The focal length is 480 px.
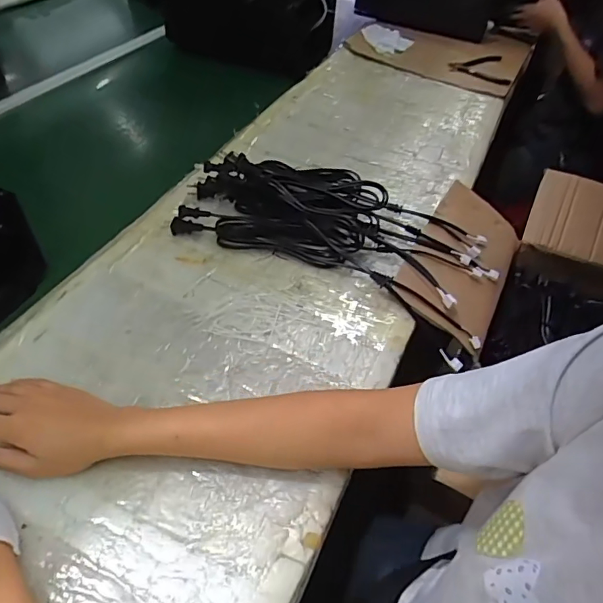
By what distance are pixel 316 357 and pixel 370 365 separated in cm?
6.3

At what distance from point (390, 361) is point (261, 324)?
161 millimetres

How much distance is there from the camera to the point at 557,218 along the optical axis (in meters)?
0.81

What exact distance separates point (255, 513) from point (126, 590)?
11.8cm

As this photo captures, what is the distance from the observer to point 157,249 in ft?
2.11

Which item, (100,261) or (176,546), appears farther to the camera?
(100,261)

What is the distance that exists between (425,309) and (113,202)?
3.234 ft

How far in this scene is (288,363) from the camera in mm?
554

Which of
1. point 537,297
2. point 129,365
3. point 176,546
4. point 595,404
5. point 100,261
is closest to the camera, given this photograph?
point 595,404

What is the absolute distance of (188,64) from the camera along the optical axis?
3.549 ft

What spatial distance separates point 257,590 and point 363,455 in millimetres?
141

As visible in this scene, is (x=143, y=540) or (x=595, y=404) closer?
(x=595, y=404)

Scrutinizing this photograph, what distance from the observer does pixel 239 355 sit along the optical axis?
55.0cm

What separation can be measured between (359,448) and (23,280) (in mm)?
474

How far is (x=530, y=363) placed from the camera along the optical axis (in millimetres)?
341

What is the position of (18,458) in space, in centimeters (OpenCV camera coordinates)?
(-25.5, 14.2, 43.1)

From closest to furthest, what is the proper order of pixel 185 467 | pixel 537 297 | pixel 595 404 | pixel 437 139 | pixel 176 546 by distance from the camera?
pixel 595 404
pixel 176 546
pixel 185 467
pixel 537 297
pixel 437 139

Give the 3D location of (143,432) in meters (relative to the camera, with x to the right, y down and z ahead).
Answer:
(-0.143, 0.119, 0.435)

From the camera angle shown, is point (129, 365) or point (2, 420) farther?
point (129, 365)

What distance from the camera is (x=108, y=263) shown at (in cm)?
62.6

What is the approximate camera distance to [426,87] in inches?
41.72

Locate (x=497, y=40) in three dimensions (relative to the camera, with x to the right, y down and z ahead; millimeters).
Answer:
(510, -679, 1244)

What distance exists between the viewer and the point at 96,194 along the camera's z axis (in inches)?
49.03
